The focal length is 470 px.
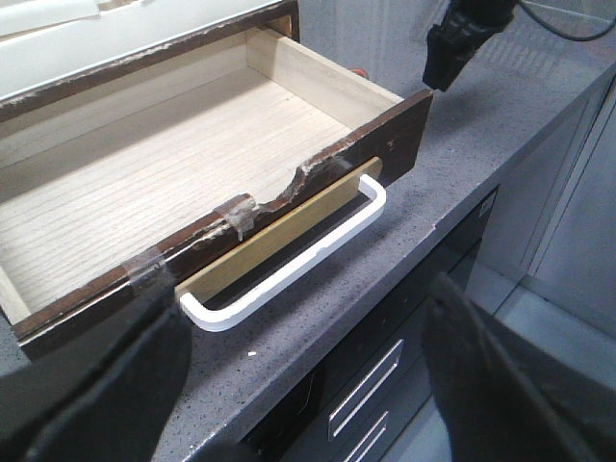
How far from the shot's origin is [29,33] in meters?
0.311

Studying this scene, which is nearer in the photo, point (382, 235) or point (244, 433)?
point (244, 433)

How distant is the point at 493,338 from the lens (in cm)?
8.5

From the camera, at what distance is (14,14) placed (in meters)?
0.302

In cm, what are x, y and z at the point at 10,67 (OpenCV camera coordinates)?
(-19.6, -9.3, 31.2)

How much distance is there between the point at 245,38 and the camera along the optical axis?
1.620 feet

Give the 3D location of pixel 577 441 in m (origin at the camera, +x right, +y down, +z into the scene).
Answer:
(0.036, 0.031, 0.063)

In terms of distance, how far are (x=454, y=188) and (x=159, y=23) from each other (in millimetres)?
361

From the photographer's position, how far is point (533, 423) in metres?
0.071

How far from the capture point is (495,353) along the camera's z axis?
82 millimetres

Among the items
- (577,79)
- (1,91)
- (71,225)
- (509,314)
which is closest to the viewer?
(1,91)

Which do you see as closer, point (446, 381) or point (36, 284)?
point (446, 381)

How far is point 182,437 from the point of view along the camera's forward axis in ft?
1.176

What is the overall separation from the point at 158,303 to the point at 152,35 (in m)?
0.327

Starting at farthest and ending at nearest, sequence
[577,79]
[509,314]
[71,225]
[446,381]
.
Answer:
[509,314] → [577,79] → [71,225] → [446,381]

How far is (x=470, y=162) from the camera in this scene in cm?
58.8

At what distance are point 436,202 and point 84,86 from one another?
0.372m

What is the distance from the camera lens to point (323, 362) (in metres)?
0.455

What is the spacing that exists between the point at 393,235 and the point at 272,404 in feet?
0.690

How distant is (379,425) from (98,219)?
612 mm

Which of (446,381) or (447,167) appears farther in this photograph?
(447,167)

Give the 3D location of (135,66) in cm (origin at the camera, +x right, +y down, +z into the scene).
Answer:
(-13.4, -11.1, 36.8)

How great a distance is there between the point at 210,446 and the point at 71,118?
0.973 ft
